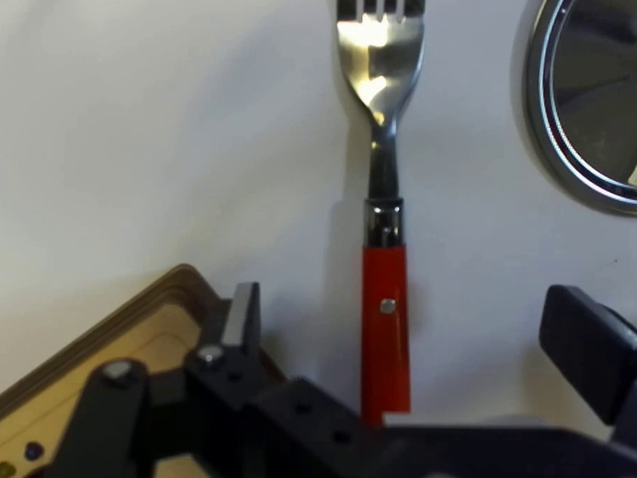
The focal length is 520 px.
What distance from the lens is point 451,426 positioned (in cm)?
9.9

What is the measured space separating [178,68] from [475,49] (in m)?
0.09

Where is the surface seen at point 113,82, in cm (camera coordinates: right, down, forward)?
(-6.4, -4.9, 16.1)

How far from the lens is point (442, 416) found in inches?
7.98

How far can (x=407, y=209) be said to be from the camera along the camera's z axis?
178 mm

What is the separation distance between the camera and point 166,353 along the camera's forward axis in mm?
153

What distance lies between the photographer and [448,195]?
0.18m

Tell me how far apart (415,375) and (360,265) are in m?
0.05

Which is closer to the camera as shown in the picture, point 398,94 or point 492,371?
point 398,94

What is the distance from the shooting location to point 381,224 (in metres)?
0.17

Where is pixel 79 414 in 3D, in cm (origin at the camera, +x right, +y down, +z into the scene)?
(-4.4, 3.2, 9.4)

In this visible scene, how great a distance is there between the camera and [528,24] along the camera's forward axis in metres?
0.16

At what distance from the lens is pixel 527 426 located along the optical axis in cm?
10.1

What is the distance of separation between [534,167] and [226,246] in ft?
0.35

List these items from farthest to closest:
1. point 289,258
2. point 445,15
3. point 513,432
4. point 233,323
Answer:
point 289,258 > point 445,15 > point 233,323 > point 513,432

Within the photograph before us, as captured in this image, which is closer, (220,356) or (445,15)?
(220,356)

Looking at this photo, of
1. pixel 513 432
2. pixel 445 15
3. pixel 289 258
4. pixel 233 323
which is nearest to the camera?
pixel 513 432

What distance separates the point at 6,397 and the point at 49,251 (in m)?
0.05

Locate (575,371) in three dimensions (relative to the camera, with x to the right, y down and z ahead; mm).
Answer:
(71, 37, 146)

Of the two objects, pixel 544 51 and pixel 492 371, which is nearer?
pixel 544 51

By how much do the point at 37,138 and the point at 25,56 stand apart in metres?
0.03

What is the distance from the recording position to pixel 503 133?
171mm

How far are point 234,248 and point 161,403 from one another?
0.254 feet
